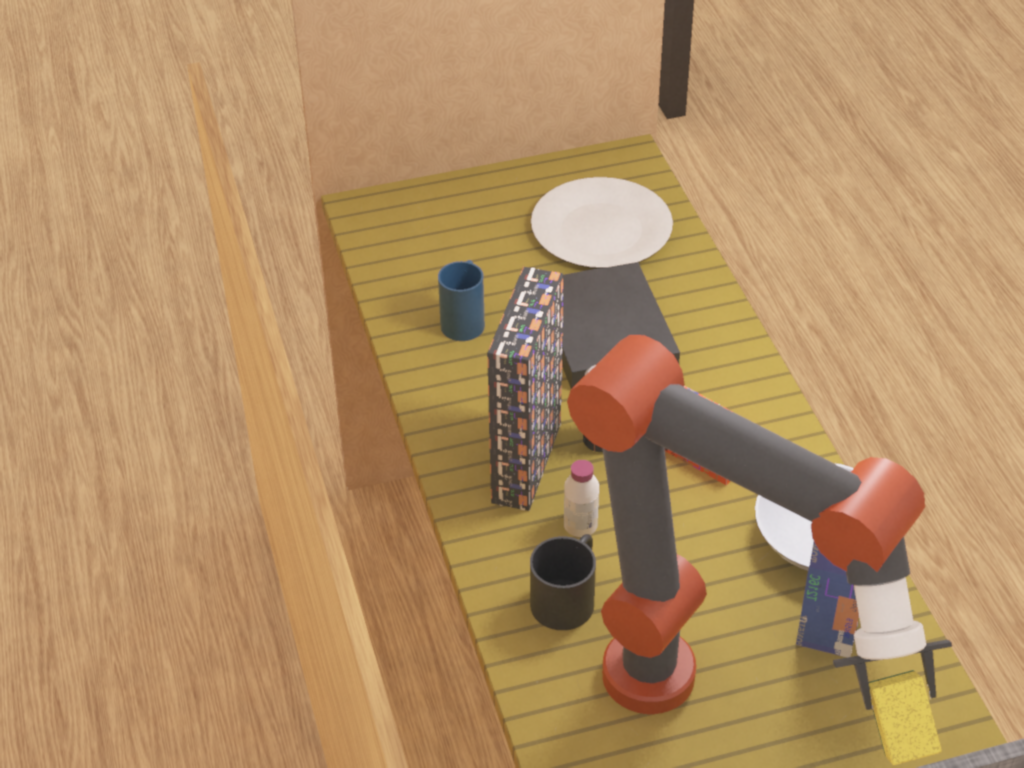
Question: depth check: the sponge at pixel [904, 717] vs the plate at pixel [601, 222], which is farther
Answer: the plate

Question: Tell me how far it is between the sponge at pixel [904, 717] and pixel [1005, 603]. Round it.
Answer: 1.4 m

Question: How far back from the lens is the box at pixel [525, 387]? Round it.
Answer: 2.3 m

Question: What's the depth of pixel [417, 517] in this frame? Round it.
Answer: 3.4 m

